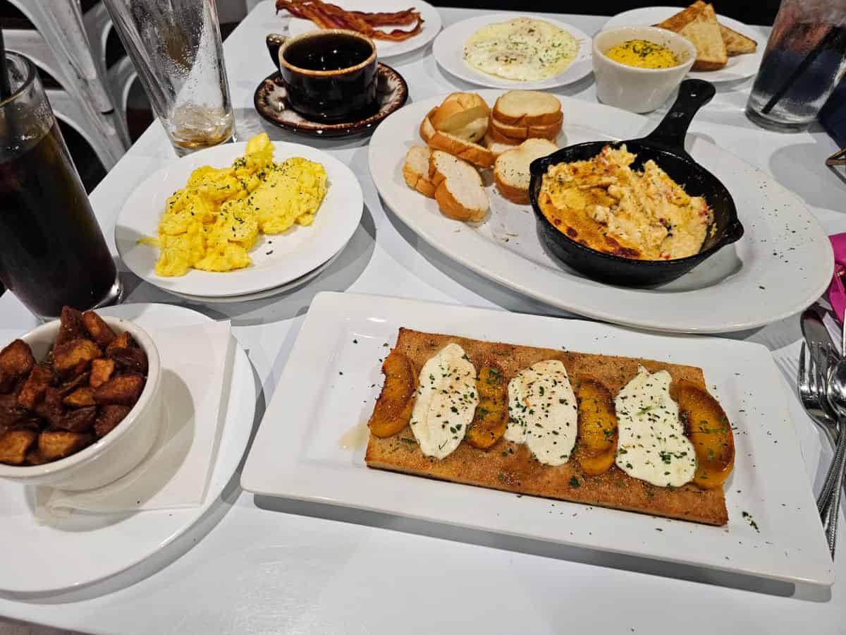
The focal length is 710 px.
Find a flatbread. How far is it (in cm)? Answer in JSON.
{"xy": [522, 463], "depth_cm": 41.7}
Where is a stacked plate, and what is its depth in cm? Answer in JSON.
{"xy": [268, 250], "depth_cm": 53.7}
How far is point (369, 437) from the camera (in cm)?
43.0
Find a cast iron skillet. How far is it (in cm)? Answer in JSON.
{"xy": [674, 168], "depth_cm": 57.9}
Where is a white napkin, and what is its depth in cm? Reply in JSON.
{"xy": [176, 431], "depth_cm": 42.1}
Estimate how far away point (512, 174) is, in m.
0.608
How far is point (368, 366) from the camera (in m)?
0.472
